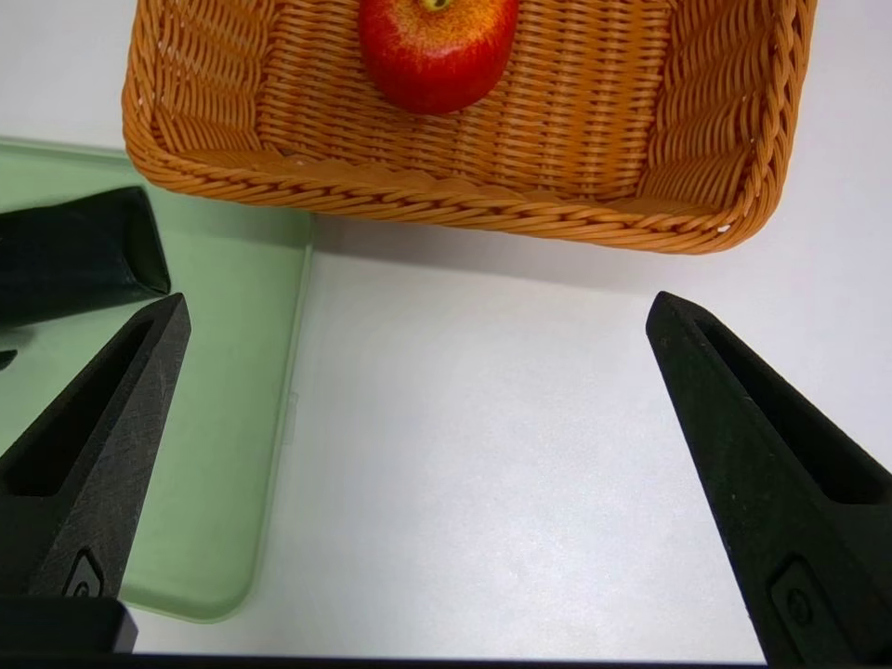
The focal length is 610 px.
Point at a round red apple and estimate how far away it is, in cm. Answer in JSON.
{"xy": [436, 43], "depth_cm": 27.3}
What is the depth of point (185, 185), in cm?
28.2
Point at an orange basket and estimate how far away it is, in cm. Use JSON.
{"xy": [622, 145], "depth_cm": 32.4}
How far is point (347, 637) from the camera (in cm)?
34.9
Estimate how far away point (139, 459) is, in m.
0.095
